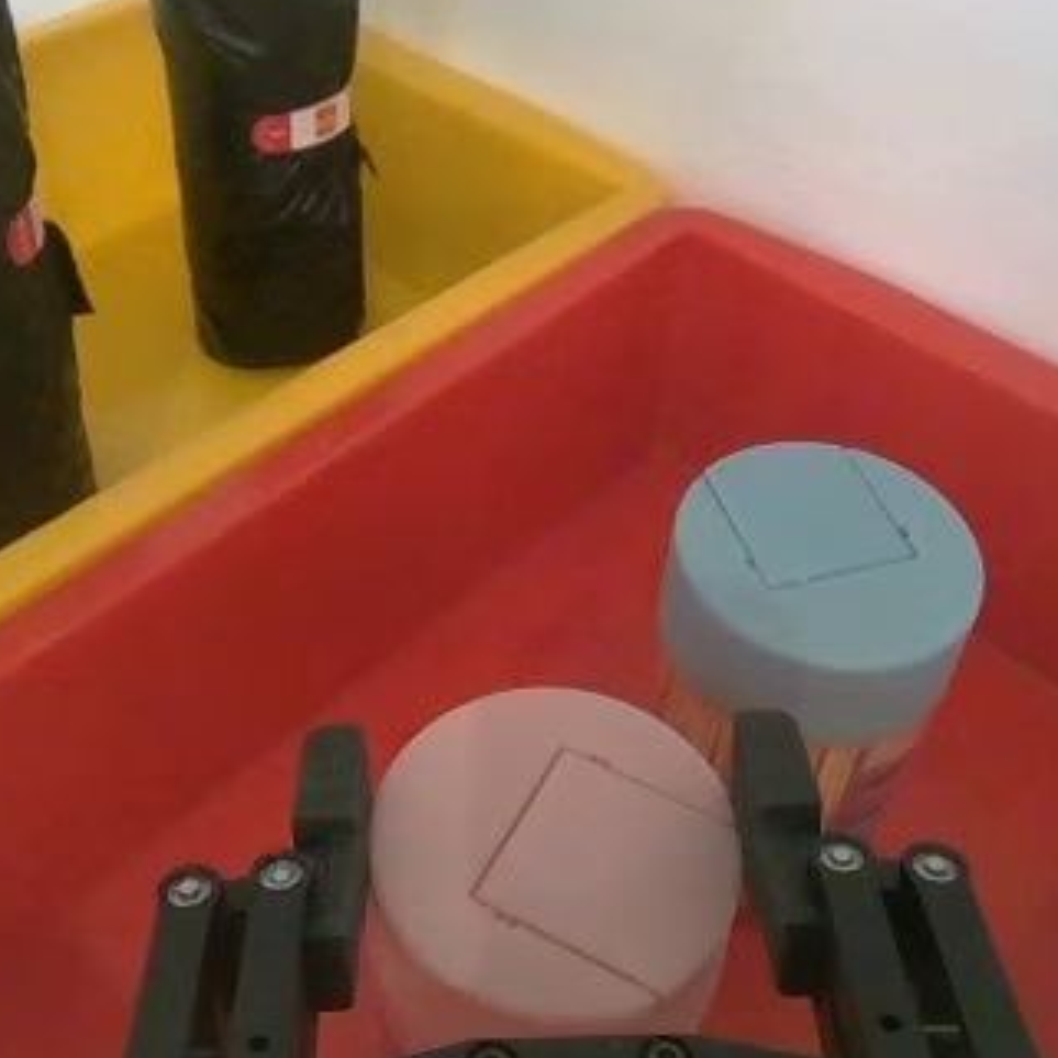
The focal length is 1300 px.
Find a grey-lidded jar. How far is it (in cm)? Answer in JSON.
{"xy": [822, 568], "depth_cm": 20.0}
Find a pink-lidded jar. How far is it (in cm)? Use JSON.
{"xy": [538, 898], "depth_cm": 15.2}
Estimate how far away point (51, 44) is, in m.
0.350
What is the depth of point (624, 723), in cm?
16.8
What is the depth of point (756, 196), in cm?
30.0
